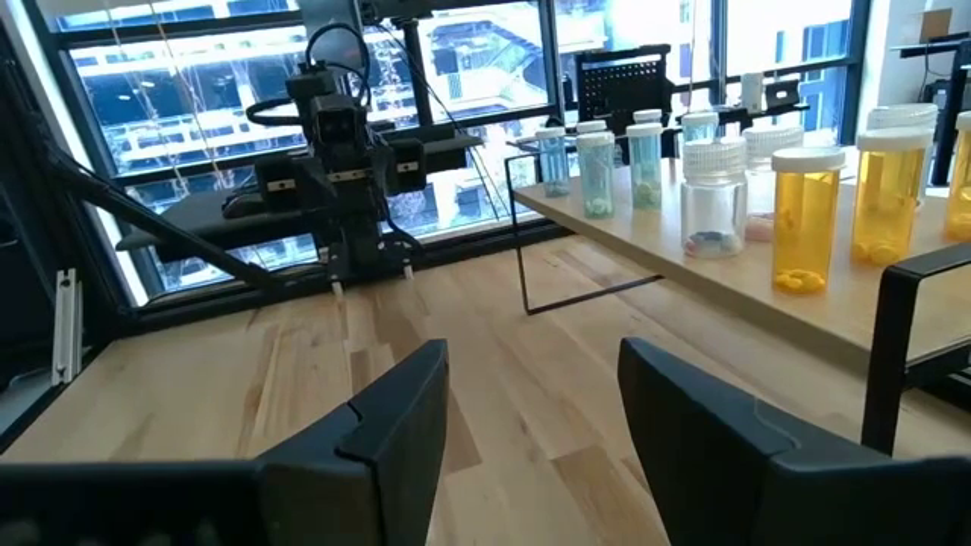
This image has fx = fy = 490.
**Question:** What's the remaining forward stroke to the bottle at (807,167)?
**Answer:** 10.8 centimetres or so.

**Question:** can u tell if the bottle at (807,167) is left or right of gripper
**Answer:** Right, no doubt.

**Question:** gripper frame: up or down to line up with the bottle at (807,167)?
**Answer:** Move the gripper up.

